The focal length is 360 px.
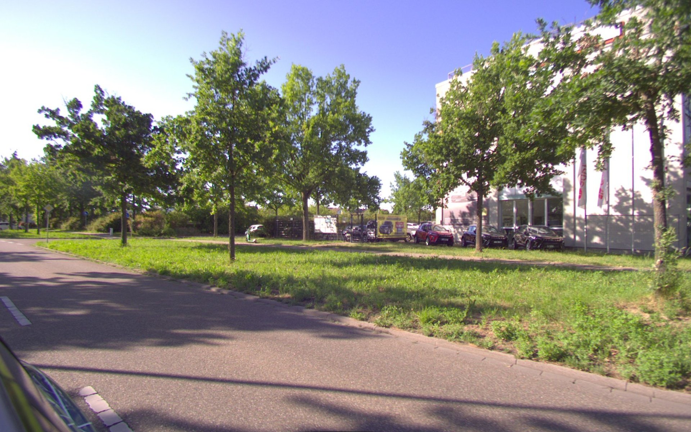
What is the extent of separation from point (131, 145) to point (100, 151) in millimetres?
2738

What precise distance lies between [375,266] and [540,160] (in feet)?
29.4

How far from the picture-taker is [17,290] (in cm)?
847

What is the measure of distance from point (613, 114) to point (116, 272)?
47.1 feet

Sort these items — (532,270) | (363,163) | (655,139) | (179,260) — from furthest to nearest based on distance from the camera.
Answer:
(363,163), (179,260), (532,270), (655,139)

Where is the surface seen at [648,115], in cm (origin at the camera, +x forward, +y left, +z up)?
(561, -482, 151)

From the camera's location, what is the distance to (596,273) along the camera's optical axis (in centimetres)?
1020

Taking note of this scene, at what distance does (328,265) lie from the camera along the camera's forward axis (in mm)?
13126

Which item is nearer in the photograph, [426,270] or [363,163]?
[426,270]

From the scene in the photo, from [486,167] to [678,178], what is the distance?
10.5 metres

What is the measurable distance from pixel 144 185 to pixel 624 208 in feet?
88.8

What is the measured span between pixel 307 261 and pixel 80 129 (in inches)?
570

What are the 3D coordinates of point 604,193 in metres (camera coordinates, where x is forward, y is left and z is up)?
(20.83, -15.31, 1.18)

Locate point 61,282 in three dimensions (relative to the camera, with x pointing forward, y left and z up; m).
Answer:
(9.97, 7.74, -1.83)

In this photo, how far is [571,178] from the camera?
22.1 metres

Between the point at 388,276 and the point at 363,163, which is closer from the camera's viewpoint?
the point at 388,276

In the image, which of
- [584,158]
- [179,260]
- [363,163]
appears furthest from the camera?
[363,163]

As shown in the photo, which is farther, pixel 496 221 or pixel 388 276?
pixel 496 221

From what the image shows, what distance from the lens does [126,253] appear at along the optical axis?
1820cm

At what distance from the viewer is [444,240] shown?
24.5 m

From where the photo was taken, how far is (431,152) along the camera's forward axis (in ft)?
54.6

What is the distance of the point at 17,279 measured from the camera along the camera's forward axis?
10402 millimetres

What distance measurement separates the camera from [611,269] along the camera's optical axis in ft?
40.6
